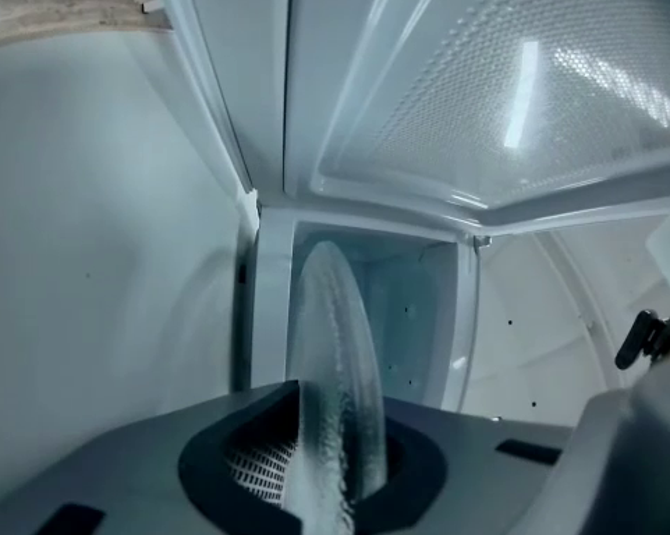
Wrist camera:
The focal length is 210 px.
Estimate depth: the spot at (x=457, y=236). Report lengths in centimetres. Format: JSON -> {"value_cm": 20.9}
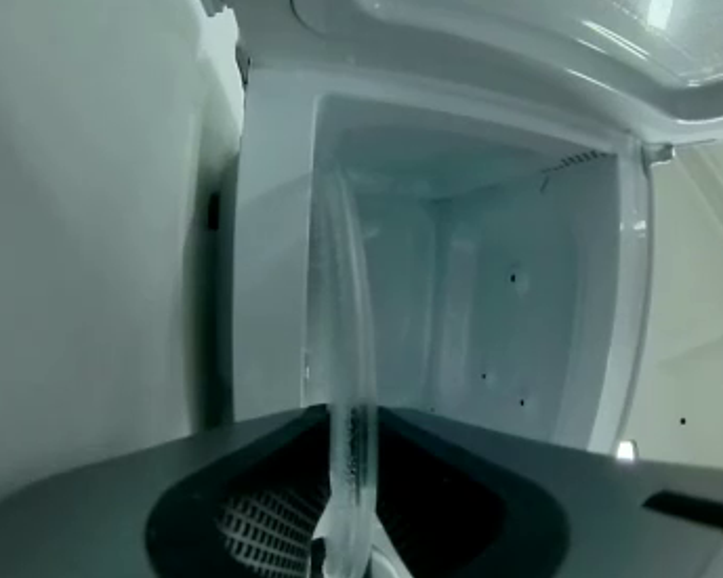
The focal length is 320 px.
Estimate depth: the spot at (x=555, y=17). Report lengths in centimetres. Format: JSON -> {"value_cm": 6.8}
